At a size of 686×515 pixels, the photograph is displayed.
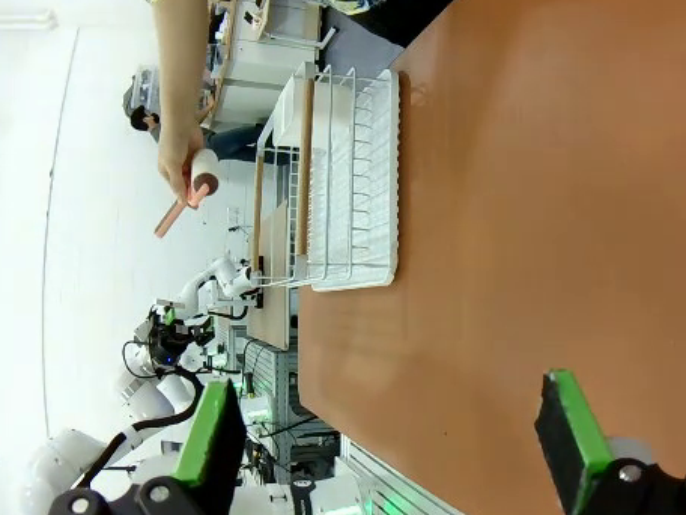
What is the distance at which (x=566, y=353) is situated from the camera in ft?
1.395

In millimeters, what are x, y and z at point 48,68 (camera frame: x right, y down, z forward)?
(-2200, -1367, 3457)

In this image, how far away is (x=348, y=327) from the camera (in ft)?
3.414

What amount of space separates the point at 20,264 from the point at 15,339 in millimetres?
507

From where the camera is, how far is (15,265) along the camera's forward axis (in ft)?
10.758

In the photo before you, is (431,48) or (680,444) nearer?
(680,444)

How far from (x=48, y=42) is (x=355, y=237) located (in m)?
3.739

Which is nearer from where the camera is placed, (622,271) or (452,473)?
(622,271)

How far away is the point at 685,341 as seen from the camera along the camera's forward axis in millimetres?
303

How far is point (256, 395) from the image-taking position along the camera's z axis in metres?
2.415

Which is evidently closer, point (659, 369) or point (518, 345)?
point (659, 369)

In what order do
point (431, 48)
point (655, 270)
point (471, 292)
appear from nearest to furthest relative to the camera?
point (655, 270) → point (471, 292) → point (431, 48)

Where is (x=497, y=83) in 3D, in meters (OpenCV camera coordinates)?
(0.167, -0.192, 0.561)

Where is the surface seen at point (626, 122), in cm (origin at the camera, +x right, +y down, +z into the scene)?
(21.4, -10.3, 36.6)

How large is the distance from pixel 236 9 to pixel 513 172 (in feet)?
11.172

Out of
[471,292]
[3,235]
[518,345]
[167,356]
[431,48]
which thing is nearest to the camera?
[518,345]

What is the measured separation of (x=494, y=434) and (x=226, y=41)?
3477 mm

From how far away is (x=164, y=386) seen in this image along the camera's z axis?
1253mm

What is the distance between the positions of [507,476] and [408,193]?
0.434 m

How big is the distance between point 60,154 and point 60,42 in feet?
2.918

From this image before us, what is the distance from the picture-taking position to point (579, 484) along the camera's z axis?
0.327ft

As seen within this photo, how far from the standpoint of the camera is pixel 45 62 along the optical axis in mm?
3452

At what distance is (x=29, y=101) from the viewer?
339.2cm
